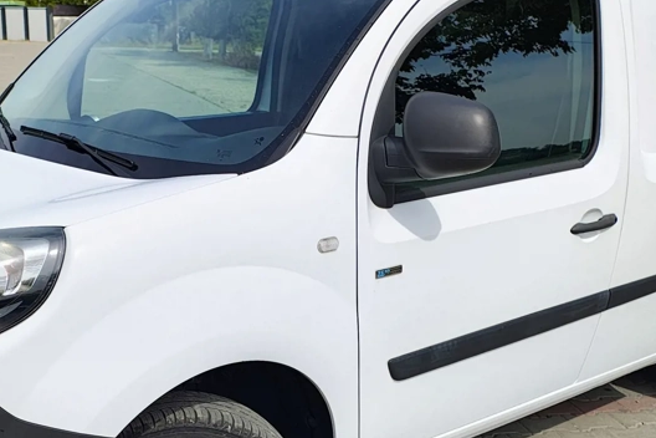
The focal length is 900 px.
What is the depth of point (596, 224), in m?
2.638
